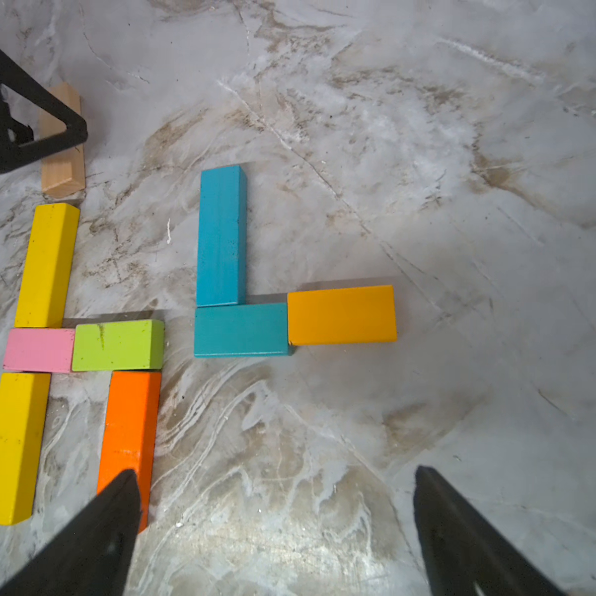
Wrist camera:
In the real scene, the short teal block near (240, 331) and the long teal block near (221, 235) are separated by 6.0 cm, point to point.
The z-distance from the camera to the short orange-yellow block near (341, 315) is 18.9 cm.
